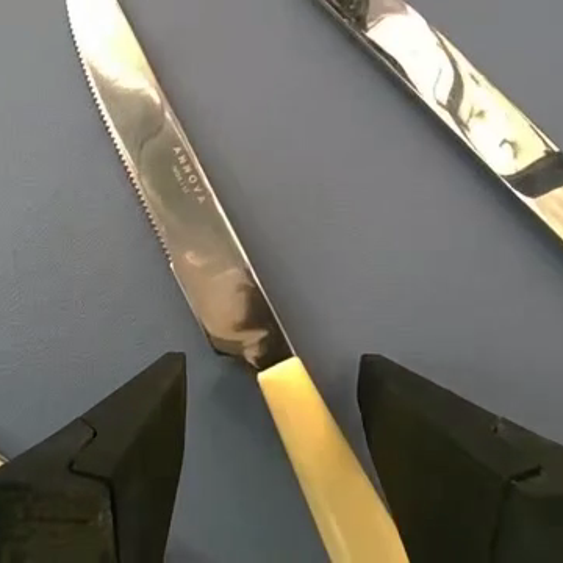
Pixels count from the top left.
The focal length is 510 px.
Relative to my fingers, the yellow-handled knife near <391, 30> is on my right.
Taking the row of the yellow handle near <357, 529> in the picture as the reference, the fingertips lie above it.
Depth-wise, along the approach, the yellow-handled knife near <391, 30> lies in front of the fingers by 2.6 centimetres.
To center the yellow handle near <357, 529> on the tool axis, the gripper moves 1.3 centimetres to the right and 1.6 centimetres down.
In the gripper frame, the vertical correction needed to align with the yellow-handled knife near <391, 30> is 7.0 centimetres up.
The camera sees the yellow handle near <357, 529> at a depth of 9.0 centimetres.
